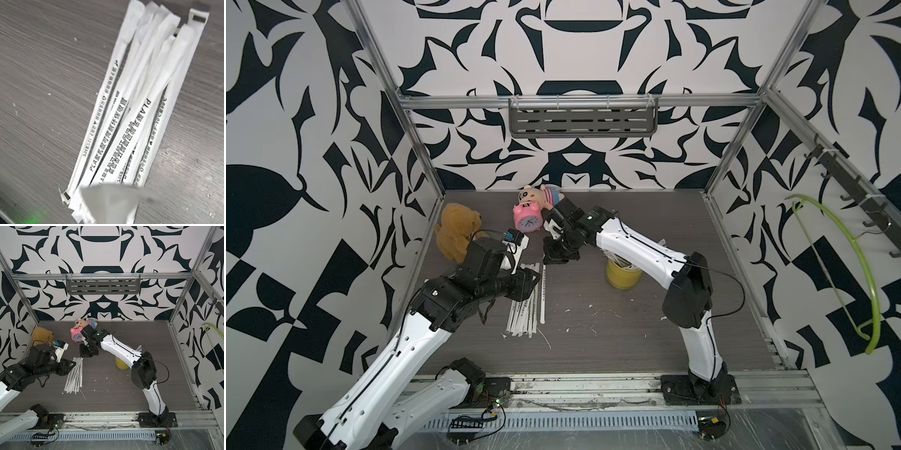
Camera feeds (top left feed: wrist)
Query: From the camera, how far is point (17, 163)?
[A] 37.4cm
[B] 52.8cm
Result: [A] 37.4cm
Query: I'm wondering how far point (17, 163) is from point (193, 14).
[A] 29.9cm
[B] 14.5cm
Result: [A] 29.9cm
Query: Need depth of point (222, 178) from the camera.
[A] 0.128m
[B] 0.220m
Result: [B] 0.220m
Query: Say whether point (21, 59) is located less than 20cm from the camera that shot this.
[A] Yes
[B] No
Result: [B] No
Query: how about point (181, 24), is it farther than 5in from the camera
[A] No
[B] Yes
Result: [B] Yes
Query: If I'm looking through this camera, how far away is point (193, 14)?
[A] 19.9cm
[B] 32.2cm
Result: [A] 19.9cm
